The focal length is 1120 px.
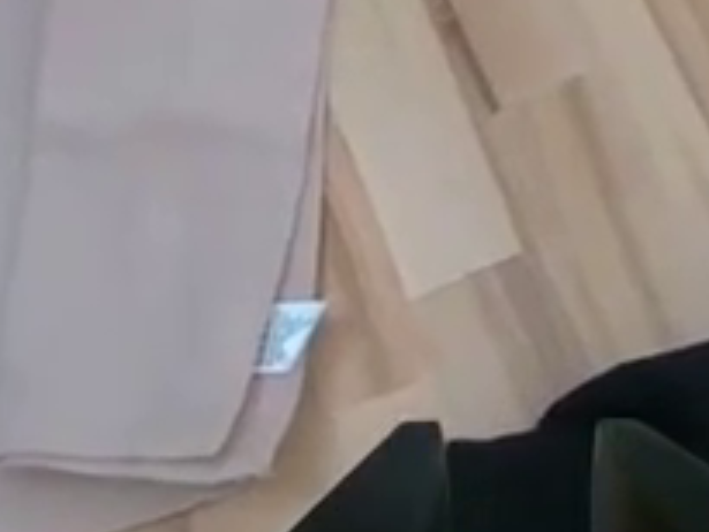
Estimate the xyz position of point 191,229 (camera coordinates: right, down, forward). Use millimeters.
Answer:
(-55, -12, 391)

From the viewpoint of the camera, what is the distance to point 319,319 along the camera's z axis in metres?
0.364

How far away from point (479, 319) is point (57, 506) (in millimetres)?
154

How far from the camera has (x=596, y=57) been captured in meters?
0.378

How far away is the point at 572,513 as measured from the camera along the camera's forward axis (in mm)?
312

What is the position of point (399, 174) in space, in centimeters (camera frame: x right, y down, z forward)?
(1.6, -3.1, 38.6)

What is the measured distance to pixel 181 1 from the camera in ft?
1.366

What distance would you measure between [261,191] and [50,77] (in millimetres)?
95

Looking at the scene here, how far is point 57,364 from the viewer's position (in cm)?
38.3

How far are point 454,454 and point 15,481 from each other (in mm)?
157

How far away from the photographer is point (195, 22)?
414 millimetres

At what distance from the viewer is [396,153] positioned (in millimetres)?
389

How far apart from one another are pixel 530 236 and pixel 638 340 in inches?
1.94

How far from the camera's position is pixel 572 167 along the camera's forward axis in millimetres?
369

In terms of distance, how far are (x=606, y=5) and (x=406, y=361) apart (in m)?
0.141

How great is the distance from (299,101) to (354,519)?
1.076ft

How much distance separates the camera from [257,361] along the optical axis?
36.2cm

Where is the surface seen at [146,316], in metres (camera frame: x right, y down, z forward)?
(-0.068, 0.017, 0.381)
